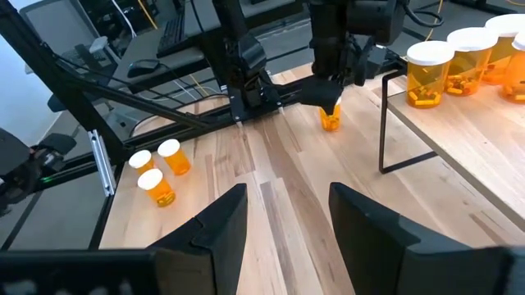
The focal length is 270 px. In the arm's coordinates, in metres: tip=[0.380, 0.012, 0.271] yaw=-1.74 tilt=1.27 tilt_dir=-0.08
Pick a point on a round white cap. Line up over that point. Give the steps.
Round white cap: pixel (469, 39)
Going straight down, the gripper lands: below the image
Error right in the image: about 0.197 m
Error up in the image: about 0.223 m
Image right, in the arm's axes = (cos(yaw), sin(yaw)) = (cos(-1.74), sin(-1.74)) = (-0.168, -0.986)
Image up, in the arm's axes = (-sin(yaw), cos(yaw)) = (0.986, -0.168)
Move = error right * image right + error up * image up = 0.197 * (-0.168, -0.986) + 0.223 * (0.986, -0.168) = (0.187, -0.232) m
New position = tip + move = (0.380, 0.012) + (0.187, -0.232) = (0.567, -0.220) m
Length of the move = sqrt(0.187^2 + (-0.232)^2) = 0.298 m
Lined up to begin with (within 0.02 m)? 0.298 >= 0.02, so no
